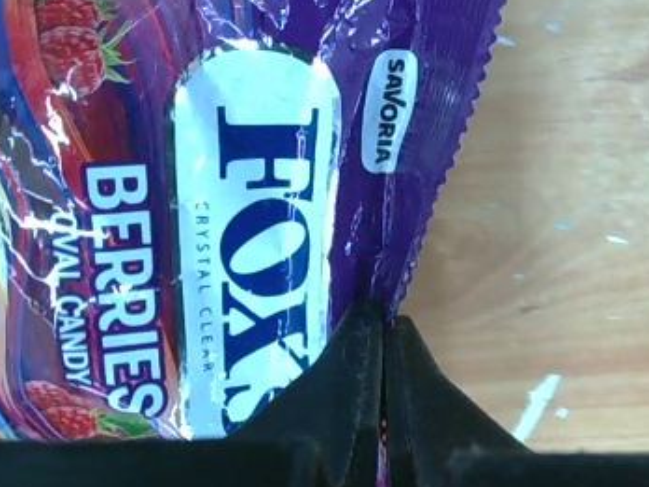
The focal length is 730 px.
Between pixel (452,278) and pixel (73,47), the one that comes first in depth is pixel (73,47).
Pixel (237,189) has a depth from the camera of 137 mm.
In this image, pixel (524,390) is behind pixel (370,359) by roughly 75 mm.
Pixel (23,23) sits 135 mm from the camera.
